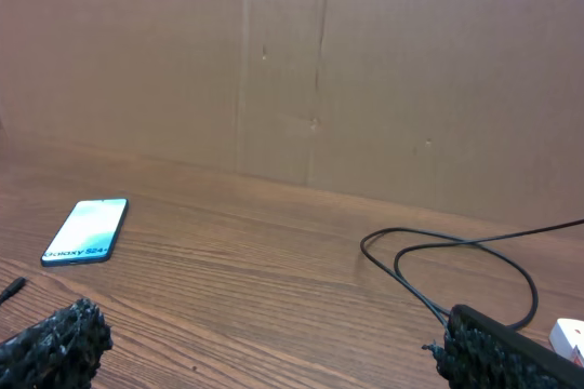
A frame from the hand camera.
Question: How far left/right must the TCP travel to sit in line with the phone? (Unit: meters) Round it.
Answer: Left: 0.25 m.

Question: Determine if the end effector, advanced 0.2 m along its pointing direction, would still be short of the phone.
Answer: Yes.

